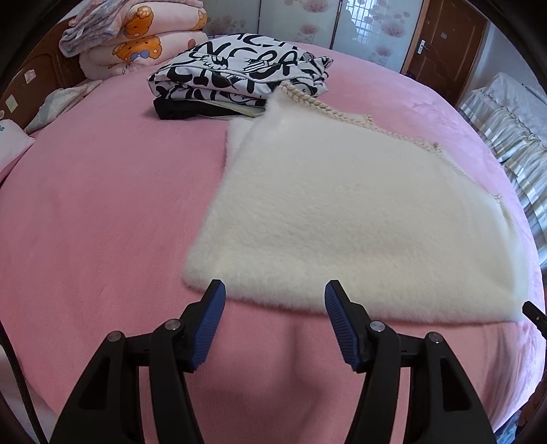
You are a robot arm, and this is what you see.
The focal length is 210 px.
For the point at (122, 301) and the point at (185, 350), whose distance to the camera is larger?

I'd go with the point at (122, 301).

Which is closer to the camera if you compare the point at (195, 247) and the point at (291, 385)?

It looks like the point at (291, 385) is nearer.

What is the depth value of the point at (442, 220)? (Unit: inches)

I'd say 8.0 inches.

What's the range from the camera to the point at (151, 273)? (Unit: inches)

It's roughly 6.0 inches from the lens.

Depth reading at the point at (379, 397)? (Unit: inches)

It's roughly 1.6 inches from the lens.

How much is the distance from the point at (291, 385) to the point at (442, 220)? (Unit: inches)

Estimated: 9.9 inches.

